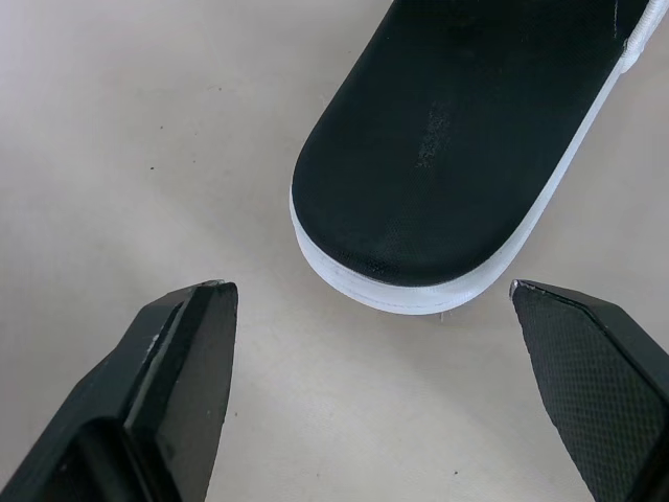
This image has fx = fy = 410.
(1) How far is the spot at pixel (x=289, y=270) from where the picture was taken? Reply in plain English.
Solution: The range from the camera to the spot at pixel (x=289, y=270) is 14.0 cm.
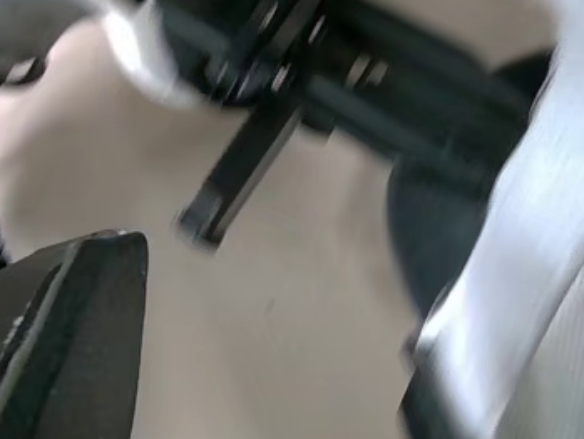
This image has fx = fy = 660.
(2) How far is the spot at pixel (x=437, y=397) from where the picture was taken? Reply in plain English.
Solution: The range from the camera to the spot at pixel (x=437, y=397) is 10.2 cm.
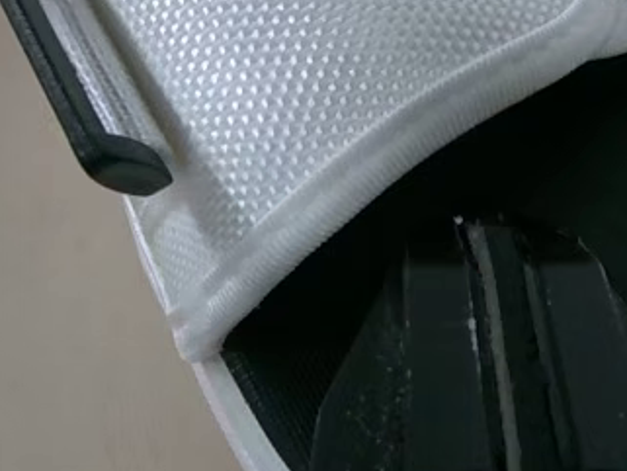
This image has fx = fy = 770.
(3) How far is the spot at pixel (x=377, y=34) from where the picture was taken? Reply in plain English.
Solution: The range from the camera to the spot at pixel (x=377, y=34) is 8.7 cm.
